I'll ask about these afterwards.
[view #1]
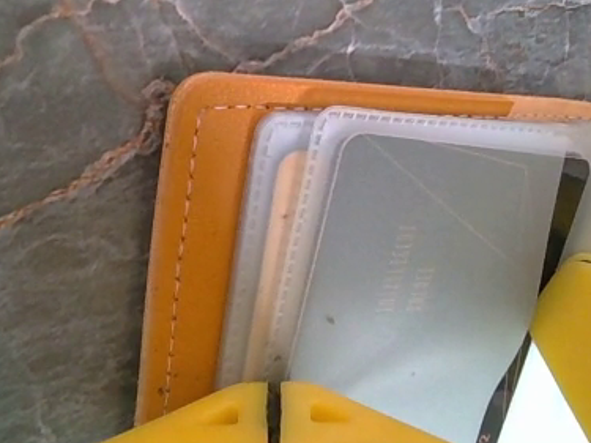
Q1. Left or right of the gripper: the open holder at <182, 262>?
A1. left

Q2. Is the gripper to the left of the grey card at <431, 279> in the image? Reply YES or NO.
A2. YES

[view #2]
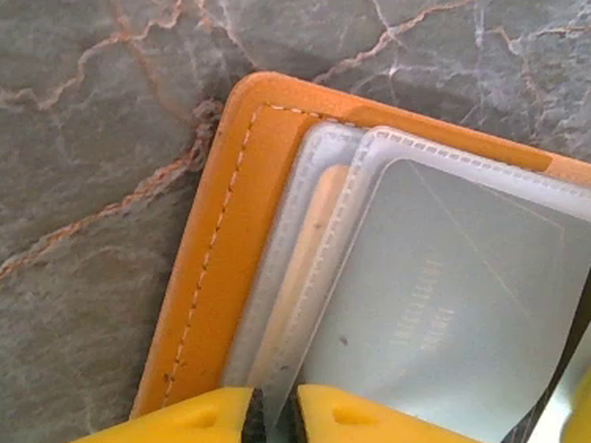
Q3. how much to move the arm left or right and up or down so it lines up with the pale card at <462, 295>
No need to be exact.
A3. 0.03 metres to the right, then 0.01 metres up

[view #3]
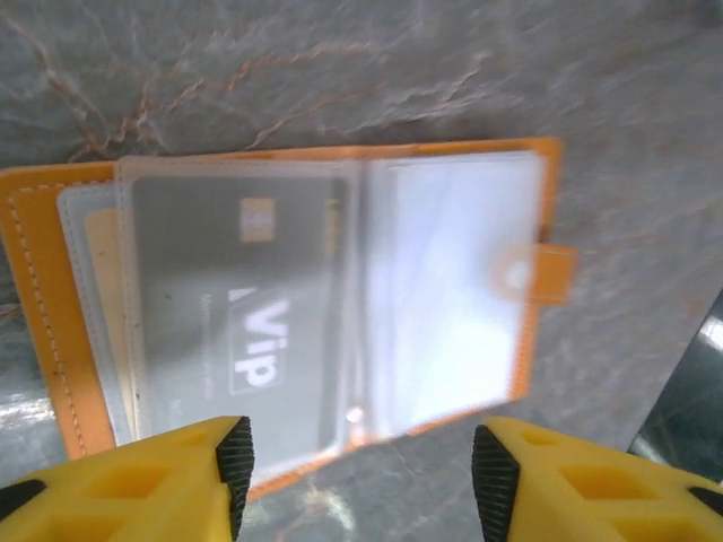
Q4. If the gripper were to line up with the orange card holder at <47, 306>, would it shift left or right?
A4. left

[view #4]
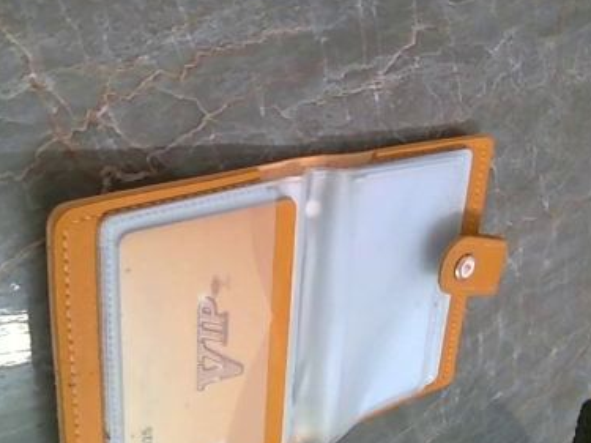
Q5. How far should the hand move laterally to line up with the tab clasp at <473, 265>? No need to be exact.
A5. 0.07 metres to the right

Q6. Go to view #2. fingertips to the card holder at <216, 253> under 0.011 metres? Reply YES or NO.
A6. NO

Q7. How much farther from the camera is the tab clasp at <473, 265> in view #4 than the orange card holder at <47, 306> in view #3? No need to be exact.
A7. 0.12 metres

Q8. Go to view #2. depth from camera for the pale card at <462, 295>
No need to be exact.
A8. 0.11 metres

